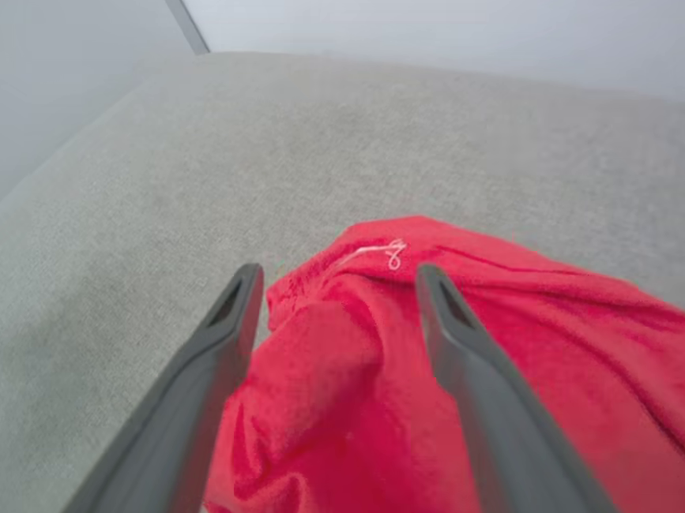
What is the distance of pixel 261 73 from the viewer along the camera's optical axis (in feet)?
1.506

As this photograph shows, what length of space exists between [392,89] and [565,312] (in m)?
0.277

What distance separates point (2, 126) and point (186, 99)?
397 millimetres

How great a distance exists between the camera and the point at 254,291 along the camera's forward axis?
9.7 centimetres

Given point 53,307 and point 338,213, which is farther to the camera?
point 53,307

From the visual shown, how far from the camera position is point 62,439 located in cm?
23.8

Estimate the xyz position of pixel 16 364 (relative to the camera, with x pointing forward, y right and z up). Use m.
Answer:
(0.284, -0.250, -0.083)

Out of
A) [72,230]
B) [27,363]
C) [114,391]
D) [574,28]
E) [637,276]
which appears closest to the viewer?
[637,276]

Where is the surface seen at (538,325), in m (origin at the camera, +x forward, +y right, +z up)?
(0.157, 0.079, -0.028)

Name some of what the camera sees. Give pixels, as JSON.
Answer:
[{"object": "loose white thread", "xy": [373, 249]}]

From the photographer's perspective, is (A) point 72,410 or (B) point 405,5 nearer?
(A) point 72,410

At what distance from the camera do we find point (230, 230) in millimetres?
288

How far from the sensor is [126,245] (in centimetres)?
31.3

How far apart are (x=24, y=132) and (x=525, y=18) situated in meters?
0.773

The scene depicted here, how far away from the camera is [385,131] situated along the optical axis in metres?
0.317

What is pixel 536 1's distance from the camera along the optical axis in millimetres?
408

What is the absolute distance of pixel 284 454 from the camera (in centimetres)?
13.4
